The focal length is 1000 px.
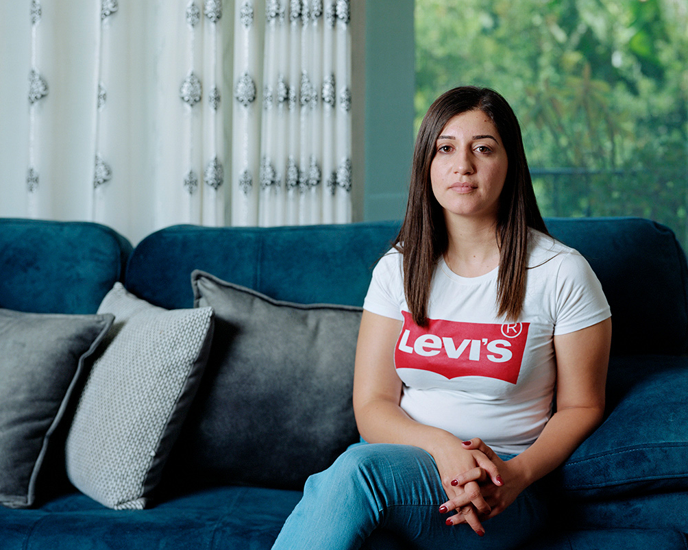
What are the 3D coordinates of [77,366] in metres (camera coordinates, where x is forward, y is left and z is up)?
(2.00, 0.51, -0.18)

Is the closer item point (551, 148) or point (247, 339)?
point (247, 339)

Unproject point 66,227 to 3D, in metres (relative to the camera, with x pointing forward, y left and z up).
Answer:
(2.39, 0.63, 0.11)

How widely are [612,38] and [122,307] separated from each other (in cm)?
156

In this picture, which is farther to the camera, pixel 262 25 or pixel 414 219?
pixel 262 25

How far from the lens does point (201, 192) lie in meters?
2.70

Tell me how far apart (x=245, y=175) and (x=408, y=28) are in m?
0.64

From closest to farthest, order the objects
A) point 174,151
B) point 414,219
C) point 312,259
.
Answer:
point 414,219, point 312,259, point 174,151

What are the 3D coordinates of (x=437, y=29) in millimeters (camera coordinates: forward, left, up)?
(2863, -270, 699)

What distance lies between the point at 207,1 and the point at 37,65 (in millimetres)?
478

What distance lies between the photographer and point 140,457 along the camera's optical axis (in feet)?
6.09

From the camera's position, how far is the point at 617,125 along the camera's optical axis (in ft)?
9.18

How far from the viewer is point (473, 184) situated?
5.50ft

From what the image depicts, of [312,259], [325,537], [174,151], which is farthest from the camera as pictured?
[174,151]

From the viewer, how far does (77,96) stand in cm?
280

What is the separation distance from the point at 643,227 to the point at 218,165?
1133 millimetres

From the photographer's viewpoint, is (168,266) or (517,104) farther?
(517,104)

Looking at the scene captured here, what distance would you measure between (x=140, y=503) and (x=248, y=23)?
4.45ft

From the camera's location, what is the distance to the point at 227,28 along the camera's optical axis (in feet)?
8.94

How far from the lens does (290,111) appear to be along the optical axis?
2.67 meters

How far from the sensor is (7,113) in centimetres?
280

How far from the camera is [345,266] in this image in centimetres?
220

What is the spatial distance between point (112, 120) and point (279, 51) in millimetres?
476
